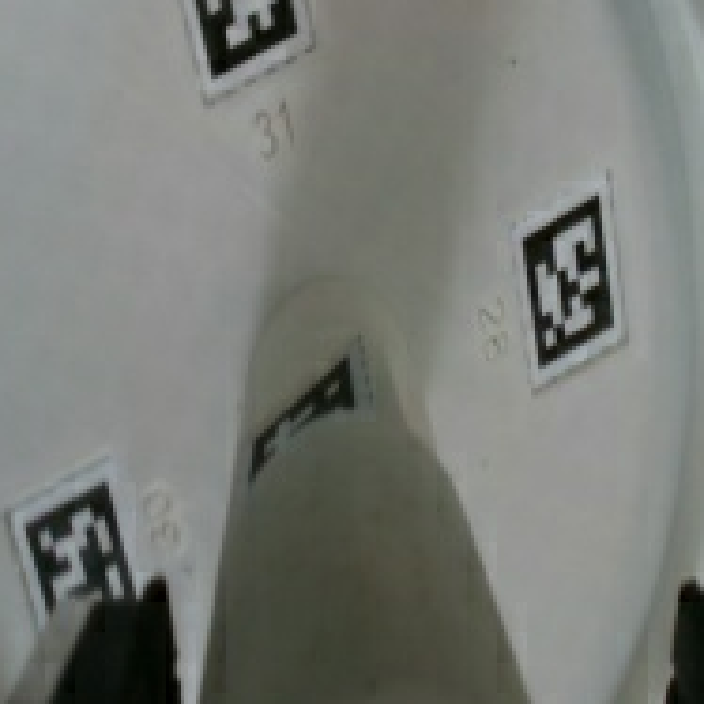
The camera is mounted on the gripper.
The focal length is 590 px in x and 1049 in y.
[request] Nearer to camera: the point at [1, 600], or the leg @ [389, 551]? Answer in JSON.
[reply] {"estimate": "leg @ [389, 551]"}
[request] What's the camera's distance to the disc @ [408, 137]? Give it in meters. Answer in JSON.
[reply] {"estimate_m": 0.140}
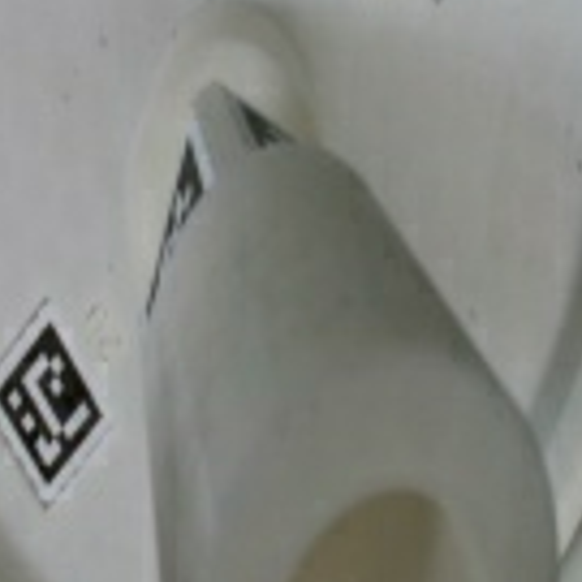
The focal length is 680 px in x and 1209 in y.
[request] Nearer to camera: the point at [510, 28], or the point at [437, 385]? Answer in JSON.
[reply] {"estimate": "point at [437, 385]"}
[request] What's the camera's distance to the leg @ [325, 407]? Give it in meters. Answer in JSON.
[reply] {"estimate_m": 0.067}
